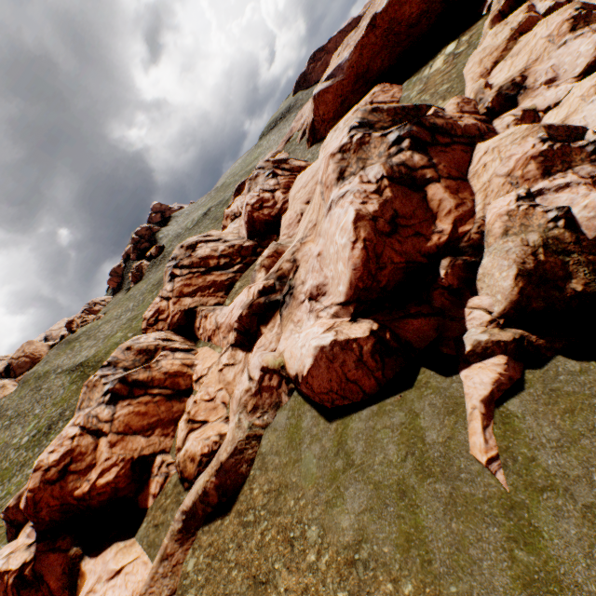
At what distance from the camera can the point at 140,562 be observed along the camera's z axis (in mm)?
16594

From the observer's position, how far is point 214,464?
54.2ft

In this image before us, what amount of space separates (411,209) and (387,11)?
133ft

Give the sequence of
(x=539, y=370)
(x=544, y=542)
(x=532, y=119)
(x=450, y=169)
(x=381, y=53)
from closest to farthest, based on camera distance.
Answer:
(x=544, y=542), (x=539, y=370), (x=450, y=169), (x=532, y=119), (x=381, y=53)

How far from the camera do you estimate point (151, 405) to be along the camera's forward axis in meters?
23.5

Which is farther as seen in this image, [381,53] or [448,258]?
[381,53]

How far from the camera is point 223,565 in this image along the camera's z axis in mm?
13352

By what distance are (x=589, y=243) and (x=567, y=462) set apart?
22.6 ft

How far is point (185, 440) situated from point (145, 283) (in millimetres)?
57855

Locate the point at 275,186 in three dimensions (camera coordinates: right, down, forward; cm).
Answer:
(-286, -1397, 3741)

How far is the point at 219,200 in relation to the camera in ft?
238

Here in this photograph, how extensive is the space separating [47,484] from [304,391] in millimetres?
19035

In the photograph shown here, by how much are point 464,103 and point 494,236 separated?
41.5ft

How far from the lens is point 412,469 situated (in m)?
10.5

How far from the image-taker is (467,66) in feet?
74.0

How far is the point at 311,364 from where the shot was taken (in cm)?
1456

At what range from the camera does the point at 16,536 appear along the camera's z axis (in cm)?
2577

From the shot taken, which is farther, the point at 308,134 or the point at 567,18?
the point at 308,134

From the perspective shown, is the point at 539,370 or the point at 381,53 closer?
the point at 539,370

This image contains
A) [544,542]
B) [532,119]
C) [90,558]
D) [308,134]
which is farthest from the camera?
[308,134]

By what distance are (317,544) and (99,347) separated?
2123 inches

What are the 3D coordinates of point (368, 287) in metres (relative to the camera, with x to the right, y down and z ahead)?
(3.33, -0.51, 14.12)

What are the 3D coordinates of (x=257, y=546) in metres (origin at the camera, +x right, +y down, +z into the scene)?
(-1.74, 10.64, 12.78)
